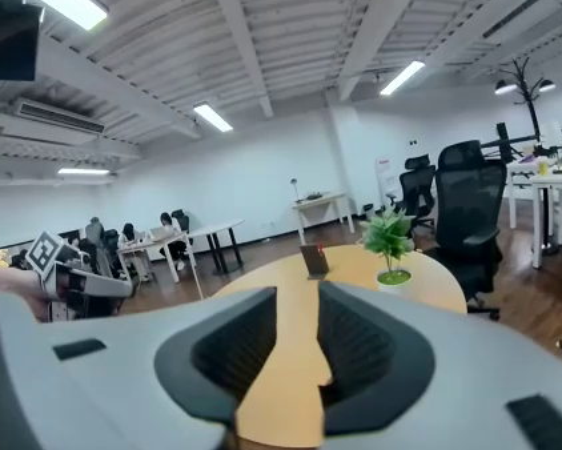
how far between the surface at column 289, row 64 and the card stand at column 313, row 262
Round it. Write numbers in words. ten feet
